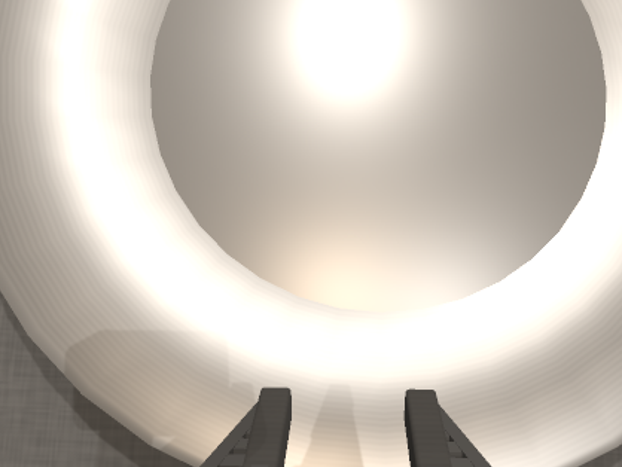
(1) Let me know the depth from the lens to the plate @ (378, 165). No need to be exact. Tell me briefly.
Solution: Maybe 19 cm.
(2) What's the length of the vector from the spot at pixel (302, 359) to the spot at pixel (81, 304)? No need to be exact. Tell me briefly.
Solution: Close to 6 cm.
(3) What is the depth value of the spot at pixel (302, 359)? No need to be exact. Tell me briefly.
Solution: It's roughly 17 cm from the lens.
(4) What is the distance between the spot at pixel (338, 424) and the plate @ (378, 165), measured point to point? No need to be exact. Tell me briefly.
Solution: I'd say 8 cm.
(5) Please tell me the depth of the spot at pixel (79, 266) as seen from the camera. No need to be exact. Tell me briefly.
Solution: It's 18 cm away.
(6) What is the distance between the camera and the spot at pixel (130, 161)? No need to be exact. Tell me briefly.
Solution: 19 cm.
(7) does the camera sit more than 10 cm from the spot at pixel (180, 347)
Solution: Yes.
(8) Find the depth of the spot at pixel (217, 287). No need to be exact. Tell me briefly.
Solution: I'd say 18 cm.
